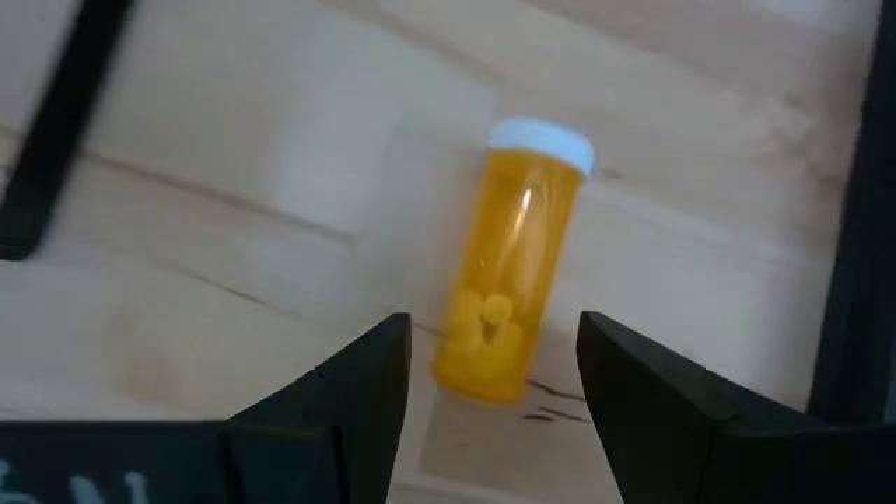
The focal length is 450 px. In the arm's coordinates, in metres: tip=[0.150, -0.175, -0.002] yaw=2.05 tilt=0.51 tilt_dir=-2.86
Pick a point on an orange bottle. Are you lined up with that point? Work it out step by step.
Orange bottle: pixel (511, 273)
Spot straight below the gripper: (497, 331)
Gap right in the picture ≈ 0.004 m
Gap up in the picture ≈ 0.014 m
Picture right, in the arm's axes = (cos(yaw), sin(yaw)) = (cos(2.05), sin(2.05)) = (-0.461, 0.887)
Picture up, in the arm's axes = (-sin(yaw), cos(yaw)) = (-0.887, -0.461)
Move = gap right × picture right + gap up × picture up = 0.004 × (-0.461, 0.887) + 0.014 × (-0.887, -0.461) = (-0.014, -0.003) m
Target = tip + move = (0.150, -0.175) + (-0.014, -0.003) = (0.136, -0.178) m
Distance to move = √((-0.014)² + (-0.003)²) = 0.014 m
Lined up (within 0.02 m)? 0.014 < 0.02, so yes
